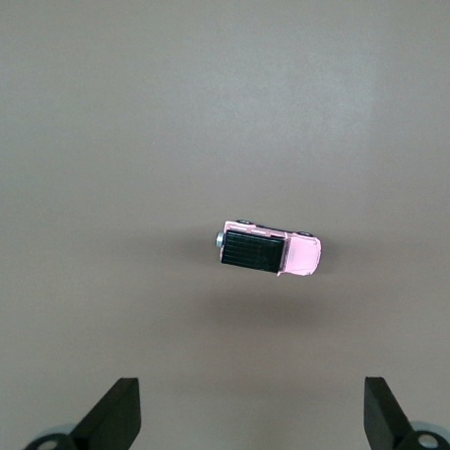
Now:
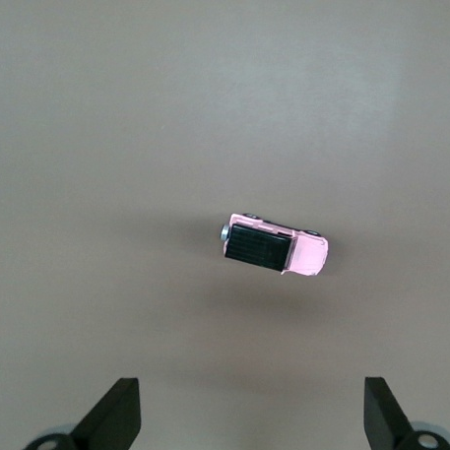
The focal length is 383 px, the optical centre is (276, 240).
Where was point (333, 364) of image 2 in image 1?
[335, 362]
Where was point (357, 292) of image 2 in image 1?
[353, 289]
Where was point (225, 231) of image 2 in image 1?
[219, 238]
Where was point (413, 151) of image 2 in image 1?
[395, 148]
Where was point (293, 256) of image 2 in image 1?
[288, 257]
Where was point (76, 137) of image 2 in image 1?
[70, 158]
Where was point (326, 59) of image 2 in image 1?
[305, 67]
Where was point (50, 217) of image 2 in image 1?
[50, 237]
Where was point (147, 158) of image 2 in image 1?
[139, 173]
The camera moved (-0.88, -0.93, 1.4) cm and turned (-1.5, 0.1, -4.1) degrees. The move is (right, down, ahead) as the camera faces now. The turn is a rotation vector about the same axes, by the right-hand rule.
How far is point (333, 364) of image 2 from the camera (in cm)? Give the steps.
Same point in image 1: (335, 362)
Lens distortion: small
Corrected for the turn = (335, 362) rotated by (1.5, -0.1, 4.1) degrees = (325, 355)
Disparity in y = 355 - 364 = -9 px, too small to triangulate
Depth ≈ 53.4 cm
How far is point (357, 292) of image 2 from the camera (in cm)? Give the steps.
Same point in image 1: (353, 289)
Lens distortion: small
Corrected for the turn = (353, 289) rotated by (1.5, -0.1, 4.1) degrees = (349, 284)
Disparity in x = 349 - 357 = -8 px, too small to triangulate
Depth ≈ 51.3 cm
